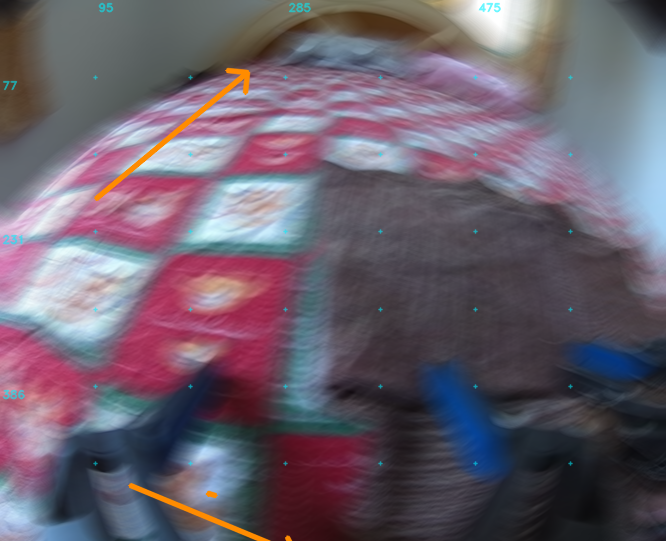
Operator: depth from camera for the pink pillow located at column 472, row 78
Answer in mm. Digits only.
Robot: 867
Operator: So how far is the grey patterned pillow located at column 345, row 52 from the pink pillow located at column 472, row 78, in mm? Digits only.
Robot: 563
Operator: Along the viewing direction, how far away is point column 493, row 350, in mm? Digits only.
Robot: 119
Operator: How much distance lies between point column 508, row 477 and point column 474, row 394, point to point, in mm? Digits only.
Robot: 38
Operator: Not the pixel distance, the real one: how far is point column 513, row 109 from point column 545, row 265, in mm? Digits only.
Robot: 1207
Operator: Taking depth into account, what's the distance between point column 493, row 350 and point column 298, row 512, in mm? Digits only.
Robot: 116
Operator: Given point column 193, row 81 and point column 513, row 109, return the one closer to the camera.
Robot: point column 513, row 109
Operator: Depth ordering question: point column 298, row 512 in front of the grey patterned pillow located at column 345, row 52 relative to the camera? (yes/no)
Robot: Yes
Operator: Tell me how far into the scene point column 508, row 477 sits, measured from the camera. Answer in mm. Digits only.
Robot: 41
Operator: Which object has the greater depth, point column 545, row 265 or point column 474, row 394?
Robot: point column 545, row 265
